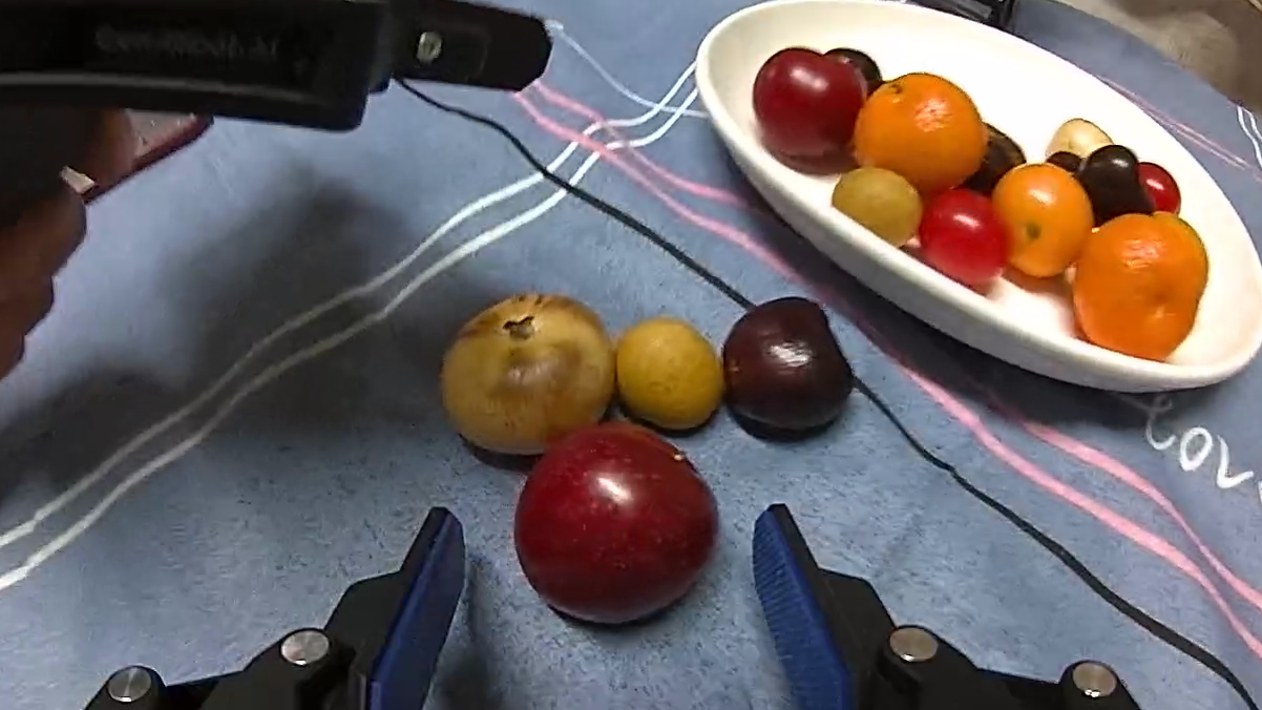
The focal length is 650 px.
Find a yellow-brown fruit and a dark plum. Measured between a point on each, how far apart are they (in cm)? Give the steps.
Yellow-brown fruit: pixel (525, 371), depth: about 13.4 cm
Dark plum: pixel (785, 366), depth: about 14.5 cm
Offset in the image plane: about 5.8 cm
Depth offset = 14.5 - 13.4 = 1.1 cm
Straight-line distance = sqrt(offset in the image plane^2 + depth offset^2) = sqrt(5.8^2 + 1.1^2) = 5.9 cm
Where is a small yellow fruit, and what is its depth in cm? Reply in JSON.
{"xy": [667, 371], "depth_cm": 14.7}
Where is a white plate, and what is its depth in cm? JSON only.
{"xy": [990, 313], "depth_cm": 13.4}
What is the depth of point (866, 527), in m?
0.137
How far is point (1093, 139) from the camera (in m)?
0.193
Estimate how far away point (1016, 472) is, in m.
0.146
